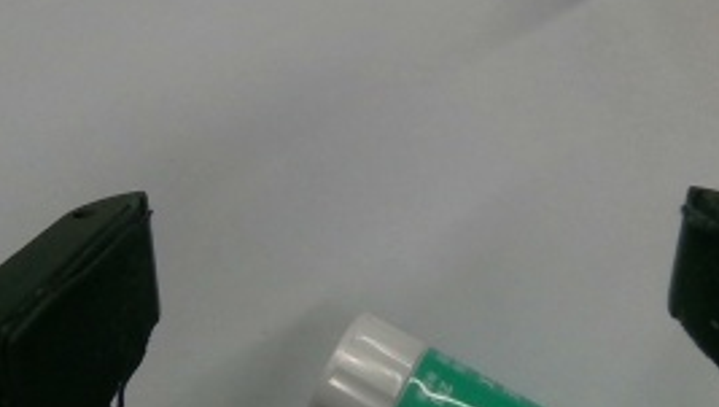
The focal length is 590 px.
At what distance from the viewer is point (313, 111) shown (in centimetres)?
17.6

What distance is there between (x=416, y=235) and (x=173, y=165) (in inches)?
2.78

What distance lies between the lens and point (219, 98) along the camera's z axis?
17.8 centimetres

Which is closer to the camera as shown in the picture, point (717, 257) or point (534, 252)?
point (717, 257)

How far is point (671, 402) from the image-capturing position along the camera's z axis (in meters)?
0.133

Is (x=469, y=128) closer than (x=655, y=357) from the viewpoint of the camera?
No

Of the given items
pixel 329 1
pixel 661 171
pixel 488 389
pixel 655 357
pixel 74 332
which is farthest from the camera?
pixel 329 1

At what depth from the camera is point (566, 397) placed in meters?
0.133

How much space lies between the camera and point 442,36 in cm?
19.6

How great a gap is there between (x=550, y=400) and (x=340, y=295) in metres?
0.053

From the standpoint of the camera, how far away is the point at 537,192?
0.163 meters

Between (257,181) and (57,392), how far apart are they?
0.330 ft

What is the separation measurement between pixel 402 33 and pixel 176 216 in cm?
9.7

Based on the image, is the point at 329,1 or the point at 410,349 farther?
the point at 329,1

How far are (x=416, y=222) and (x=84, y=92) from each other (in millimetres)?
109

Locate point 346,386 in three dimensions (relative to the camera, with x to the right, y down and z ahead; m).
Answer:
(-0.003, 0.034, 0.110)

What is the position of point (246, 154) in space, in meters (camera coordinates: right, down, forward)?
(-0.032, -0.014, 0.167)

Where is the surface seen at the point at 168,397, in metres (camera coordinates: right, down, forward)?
(-0.042, 0.043, 0.131)

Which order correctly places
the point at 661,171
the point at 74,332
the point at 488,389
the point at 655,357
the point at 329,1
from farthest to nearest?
1. the point at 329,1
2. the point at 661,171
3. the point at 655,357
4. the point at 488,389
5. the point at 74,332

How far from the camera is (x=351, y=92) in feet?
0.592

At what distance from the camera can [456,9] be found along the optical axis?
203 mm

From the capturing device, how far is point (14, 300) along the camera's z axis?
6.1cm

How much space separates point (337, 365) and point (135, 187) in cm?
8.3
